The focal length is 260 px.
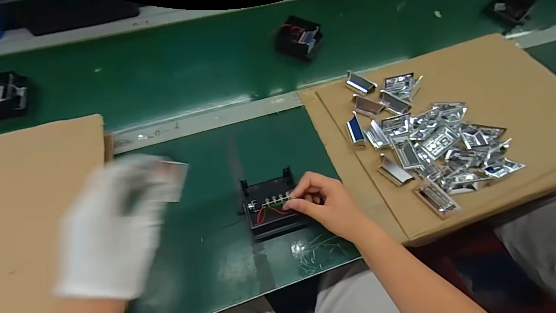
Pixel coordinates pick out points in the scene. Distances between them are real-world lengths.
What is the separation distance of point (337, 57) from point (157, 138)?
0.893 m

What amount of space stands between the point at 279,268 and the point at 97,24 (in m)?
0.718

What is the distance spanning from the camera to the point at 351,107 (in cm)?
51.8

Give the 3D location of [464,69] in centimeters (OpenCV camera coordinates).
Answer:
(52.4, -24.3, 72.6)

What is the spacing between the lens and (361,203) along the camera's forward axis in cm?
43.2

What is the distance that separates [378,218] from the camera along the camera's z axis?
422 millimetres

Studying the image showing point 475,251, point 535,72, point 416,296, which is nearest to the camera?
point 416,296

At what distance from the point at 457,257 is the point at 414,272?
2.731 ft

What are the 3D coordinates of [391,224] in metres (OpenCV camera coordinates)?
(0.182, 0.109, 0.414)

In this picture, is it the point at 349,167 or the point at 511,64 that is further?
the point at 511,64

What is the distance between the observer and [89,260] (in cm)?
21.6

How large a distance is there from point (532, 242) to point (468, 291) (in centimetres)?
50.5

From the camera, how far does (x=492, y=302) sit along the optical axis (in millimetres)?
938

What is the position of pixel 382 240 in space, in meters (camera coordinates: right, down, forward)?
(0.143, 0.115, 0.357)

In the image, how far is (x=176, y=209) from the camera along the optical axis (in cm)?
45.5

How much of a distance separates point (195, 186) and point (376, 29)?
942 millimetres

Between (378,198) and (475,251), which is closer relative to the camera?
(378,198)

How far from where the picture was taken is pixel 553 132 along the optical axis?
62.3cm

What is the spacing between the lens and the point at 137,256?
0.765 feet

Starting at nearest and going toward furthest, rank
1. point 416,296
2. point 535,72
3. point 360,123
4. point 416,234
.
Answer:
point 416,296 → point 416,234 → point 360,123 → point 535,72

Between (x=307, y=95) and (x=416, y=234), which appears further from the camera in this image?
(x=307, y=95)

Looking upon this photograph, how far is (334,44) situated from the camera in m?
1.103

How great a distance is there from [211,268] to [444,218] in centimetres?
39.8
